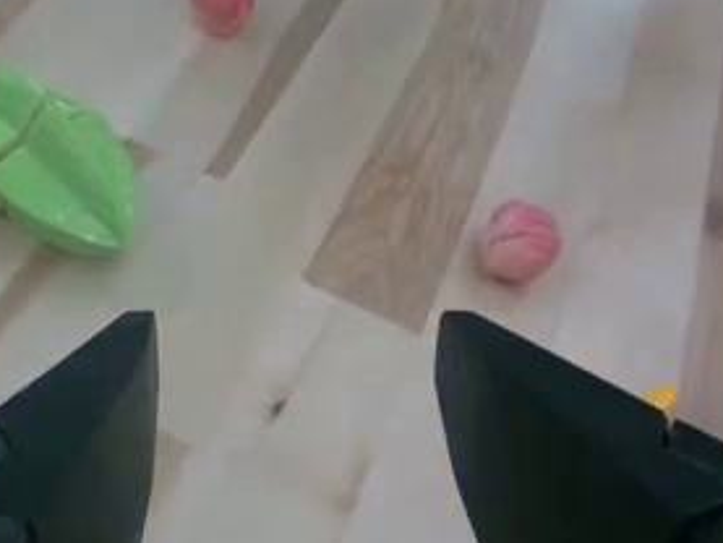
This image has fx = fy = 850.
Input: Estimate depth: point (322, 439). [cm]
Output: Somewhere near 27.2 centimeters.
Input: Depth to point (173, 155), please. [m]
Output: Roughly 0.320 meters from the viewpoint.
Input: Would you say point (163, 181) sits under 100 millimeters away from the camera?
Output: No.
